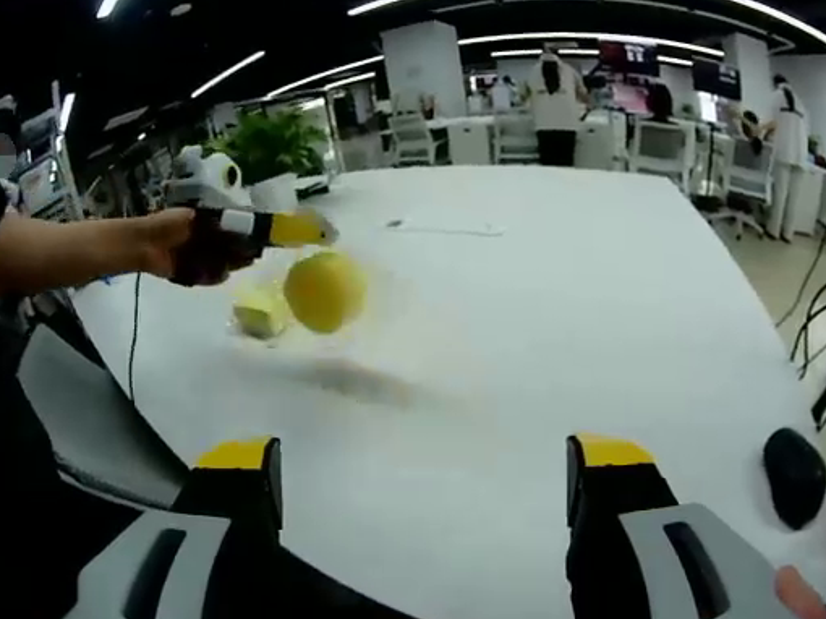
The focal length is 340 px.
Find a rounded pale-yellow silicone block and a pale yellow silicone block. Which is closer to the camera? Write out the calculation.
Rounded pale-yellow silicone block: pixel (324, 289), depth: about 29.8 cm
Pale yellow silicone block: pixel (259, 308), depth: about 42.0 cm
Depths: 29.8 < 42.0
Closer to the camera: rounded pale-yellow silicone block
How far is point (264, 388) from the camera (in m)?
0.347
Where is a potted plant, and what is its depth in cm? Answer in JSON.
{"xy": [269, 146], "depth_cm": 80.6}
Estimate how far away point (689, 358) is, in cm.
27.8
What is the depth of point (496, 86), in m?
4.735
